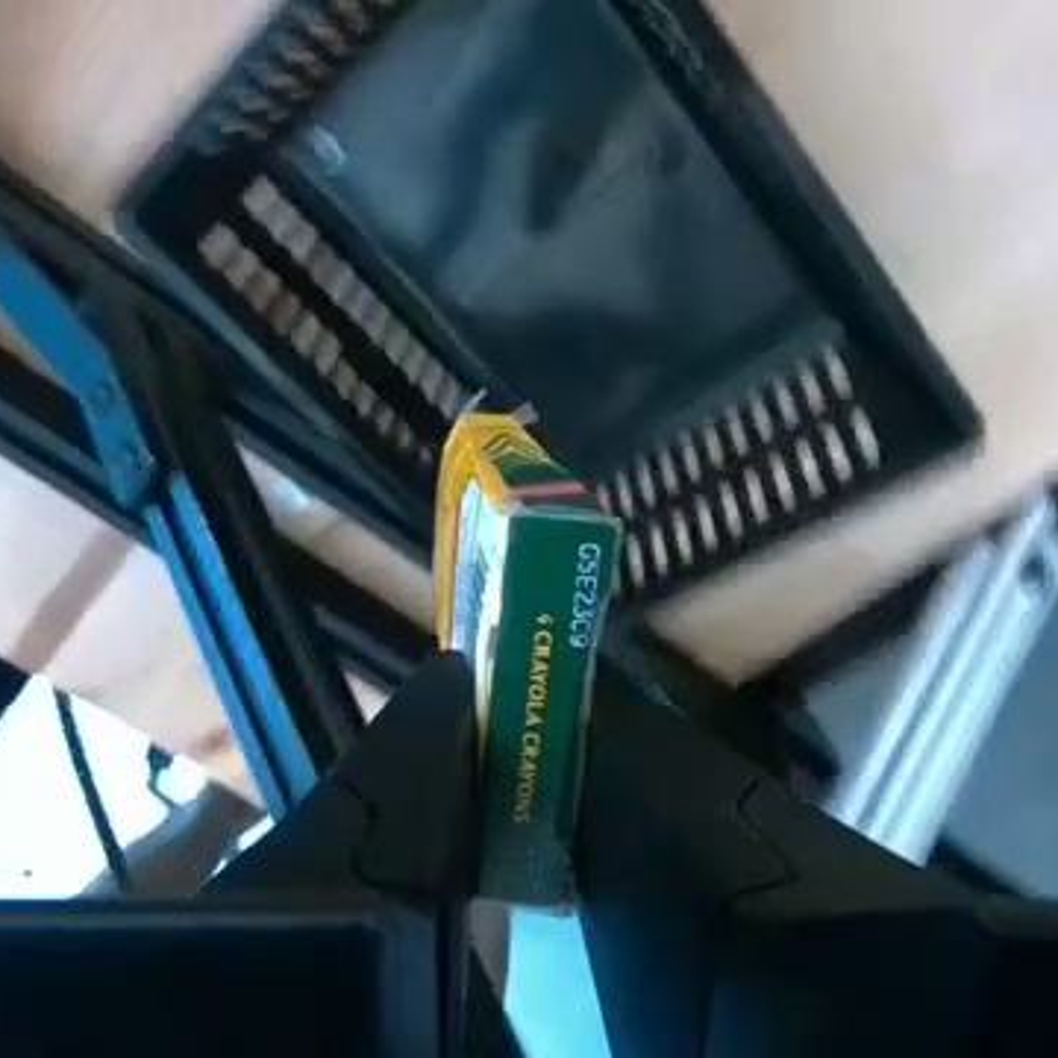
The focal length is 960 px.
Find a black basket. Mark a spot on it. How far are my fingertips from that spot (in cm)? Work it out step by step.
Where the fingertips would meet: at (502, 704), depth ≈ 11.0 cm
Black basket: at (483, 195), depth ≈ 23.5 cm
Forward = object depth - fingertip depth = 23.5 - 11.0 = 12.5 cm
Right of the fingertips ≈ 0.7 cm
Down from the fingertips ≈ -10.3 cm
Total distance = sqrt(forward^2 + right^2 + down^2) = sqrt(12.5^2 + 0.7^2 + (-10.3)^2) = 16.2 cm
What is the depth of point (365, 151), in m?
0.23
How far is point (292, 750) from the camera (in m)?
0.20
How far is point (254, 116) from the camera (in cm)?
20.6
